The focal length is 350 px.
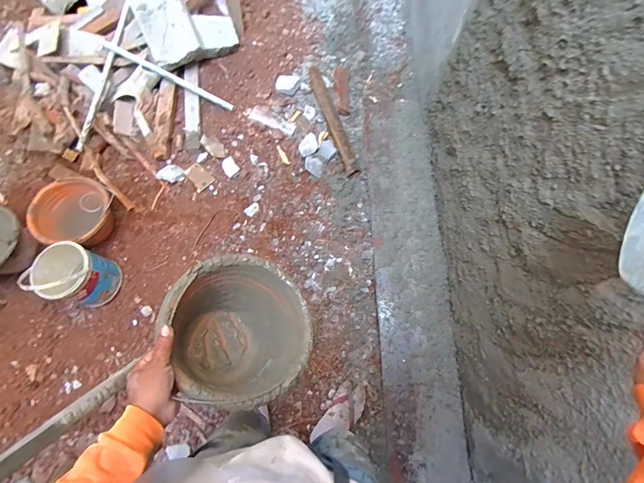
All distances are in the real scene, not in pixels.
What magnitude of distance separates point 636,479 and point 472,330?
2.690ft

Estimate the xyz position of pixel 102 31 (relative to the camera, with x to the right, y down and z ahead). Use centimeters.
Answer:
(-100.2, -95.6, 160.2)

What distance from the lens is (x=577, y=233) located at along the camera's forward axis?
61.9cm

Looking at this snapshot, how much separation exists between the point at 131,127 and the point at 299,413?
4.600ft

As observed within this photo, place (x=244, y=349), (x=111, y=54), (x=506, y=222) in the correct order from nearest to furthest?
1. (x=244, y=349)
2. (x=506, y=222)
3. (x=111, y=54)

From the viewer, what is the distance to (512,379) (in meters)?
0.861

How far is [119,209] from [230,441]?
3.923 ft

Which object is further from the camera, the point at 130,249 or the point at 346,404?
the point at 130,249

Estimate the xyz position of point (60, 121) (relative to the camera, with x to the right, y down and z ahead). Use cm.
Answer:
(-115.9, -53.2, 155.7)

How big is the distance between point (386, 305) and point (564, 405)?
66.0 centimetres

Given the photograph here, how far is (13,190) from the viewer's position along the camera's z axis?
1534 millimetres

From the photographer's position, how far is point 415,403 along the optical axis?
119.8 centimetres

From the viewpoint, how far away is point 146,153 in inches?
59.21

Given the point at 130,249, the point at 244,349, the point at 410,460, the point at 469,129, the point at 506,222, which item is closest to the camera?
the point at 244,349

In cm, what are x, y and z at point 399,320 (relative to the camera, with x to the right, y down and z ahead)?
(28.1, 28.7, 127.0)

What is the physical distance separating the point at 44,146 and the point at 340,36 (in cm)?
147.7

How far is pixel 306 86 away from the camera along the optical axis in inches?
64.28

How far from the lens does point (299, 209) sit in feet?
4.804

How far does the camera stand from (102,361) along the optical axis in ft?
4.296

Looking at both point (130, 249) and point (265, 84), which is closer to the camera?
point (130, 249)

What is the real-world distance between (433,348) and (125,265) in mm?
1221

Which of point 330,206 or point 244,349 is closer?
point 244,349

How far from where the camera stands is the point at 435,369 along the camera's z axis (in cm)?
122.5
